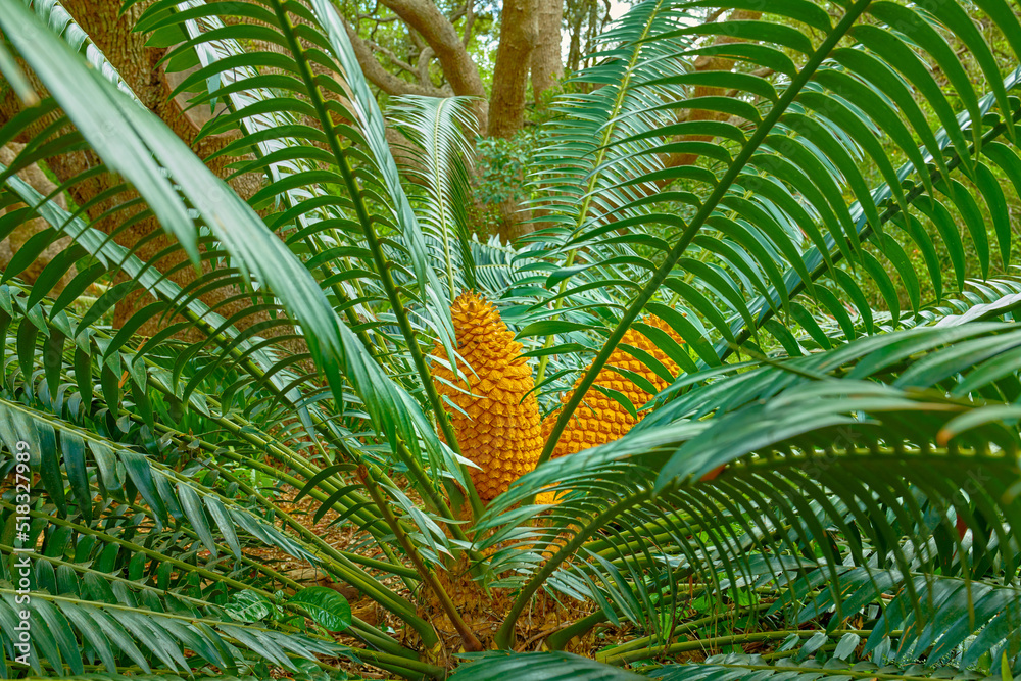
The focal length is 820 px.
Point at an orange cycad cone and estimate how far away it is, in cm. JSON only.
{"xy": [490, 397], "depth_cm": 135.4}
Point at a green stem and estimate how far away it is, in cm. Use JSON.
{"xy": [725, 641], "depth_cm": 133.1}
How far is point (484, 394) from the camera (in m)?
1.363
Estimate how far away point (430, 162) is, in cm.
165.4
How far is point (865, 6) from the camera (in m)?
0.987
